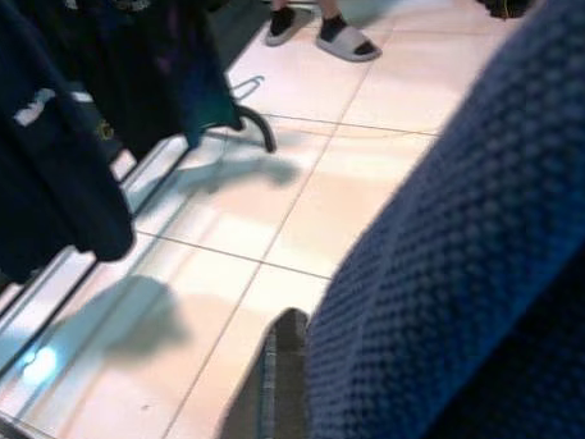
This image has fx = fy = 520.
[request] What's the range from the camera to the surface at (426,287)? A rough figure will do.
[reply] 3 inches
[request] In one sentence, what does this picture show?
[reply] It shows a tiled floor with dark garments hanging on the left, a blue textured fabric close to the camera on the right, and someone's feet in sandals in the background.
[request] How far is the surface at (202,243) away from the knitted cloth at pixel (511,268)? A rough figure will do.
[reply] 48 inches
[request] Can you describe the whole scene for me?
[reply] The view looks down at a shiny, light tiled floor, with dark clothing hanging on the left and a textured blue fabric filling much of the right side. Near the top, a person's feet are visible in dark socks and light slide sandals. The place looks like it could be a clothing shop.
[request] The surface at (202,243) vs the knitted cloth at pixel (511,268), which is nearer the lens?
[reply] the knitted cloth at pixel (511,268)
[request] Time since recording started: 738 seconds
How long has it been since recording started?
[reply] It has been 738 seconds since recording started.
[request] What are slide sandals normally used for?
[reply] Wearing on the feet
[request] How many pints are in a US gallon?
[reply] 8 pints
